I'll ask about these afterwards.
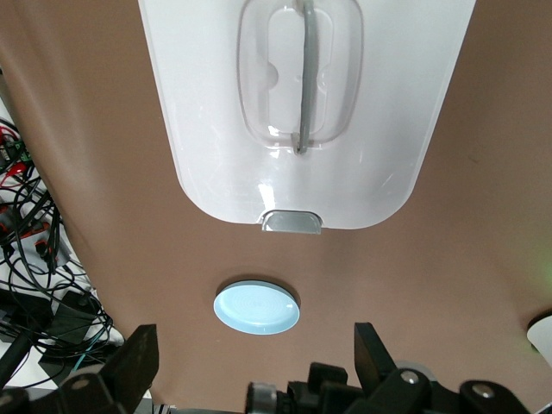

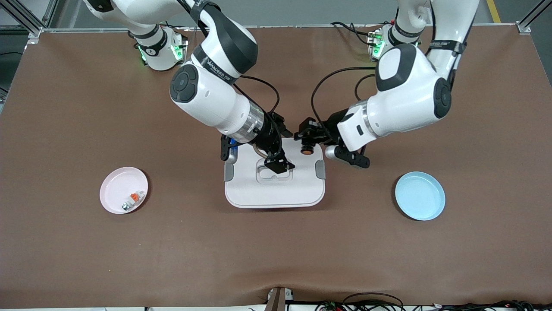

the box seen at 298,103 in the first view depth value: 28.1 cm
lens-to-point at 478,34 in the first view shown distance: 37.3 cm
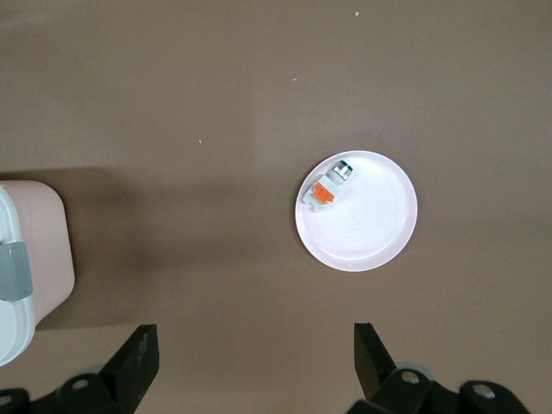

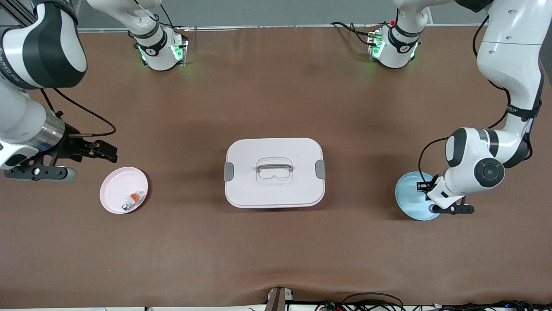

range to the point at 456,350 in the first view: 79.1 cm
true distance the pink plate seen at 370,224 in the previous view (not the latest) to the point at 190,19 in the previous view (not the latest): 40.7 cm
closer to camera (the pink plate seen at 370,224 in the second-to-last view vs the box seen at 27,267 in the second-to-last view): the box
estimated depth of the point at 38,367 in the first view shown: 93.8 cm
